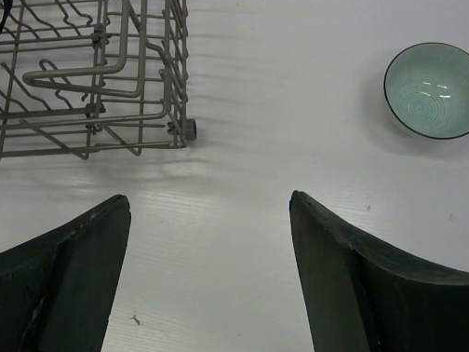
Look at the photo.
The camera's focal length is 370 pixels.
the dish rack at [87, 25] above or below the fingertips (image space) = above
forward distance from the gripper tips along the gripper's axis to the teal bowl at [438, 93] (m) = 0.25
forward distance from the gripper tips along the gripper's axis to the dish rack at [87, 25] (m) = 0.35
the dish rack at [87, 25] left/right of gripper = left
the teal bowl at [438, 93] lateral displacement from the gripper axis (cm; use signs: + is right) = 26
